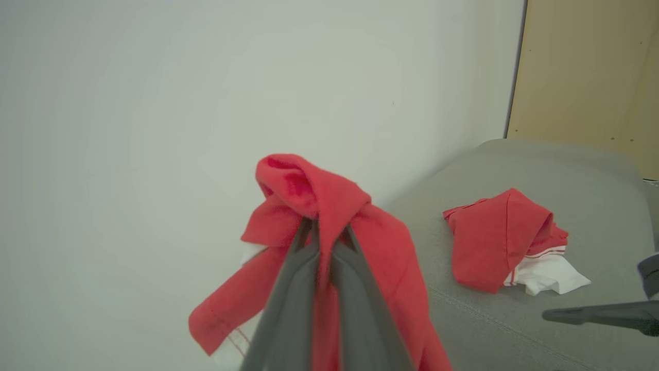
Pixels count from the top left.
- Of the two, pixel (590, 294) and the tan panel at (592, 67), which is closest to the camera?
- pixel (590, 294)
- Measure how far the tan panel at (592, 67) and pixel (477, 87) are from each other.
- 65.0 centimetres
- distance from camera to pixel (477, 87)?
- 108.0 centimetres
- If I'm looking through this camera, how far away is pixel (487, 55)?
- 106.0 centimetres
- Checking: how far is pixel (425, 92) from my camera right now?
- 81.6 centimetres
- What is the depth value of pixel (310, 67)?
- 50.7 centimetres
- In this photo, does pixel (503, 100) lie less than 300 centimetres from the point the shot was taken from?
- yes
